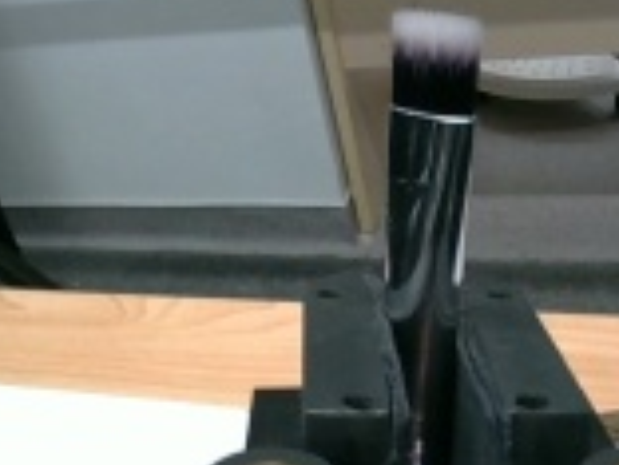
Operator: Is pixel x=275, y=228 located more distant from the camera compared to pixel x=295, y=335?
Robot: Yep
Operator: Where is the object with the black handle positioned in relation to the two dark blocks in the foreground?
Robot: It stands upright between the two dark blocks.
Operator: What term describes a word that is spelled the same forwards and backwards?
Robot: Such a word is called a palindrome.
Operator: What's the depth to pixel x=371, y=244, in m?
Robot: About 1.54 metres
Operator: Depth of the brush at pixel x=426, y=188 from the viewer, in m?
Robot: About 0.09 metres
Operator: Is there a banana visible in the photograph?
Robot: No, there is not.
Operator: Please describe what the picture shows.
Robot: The picture shows a black makeup brush with pale-tipped bristles held upright between dark gripper jaws, with a light wooden surface and grey background surfaces behind it.
Operator: How far from the camera would you say pixel x=315, y=121 is, in m?
Robot: About 1.50 metres
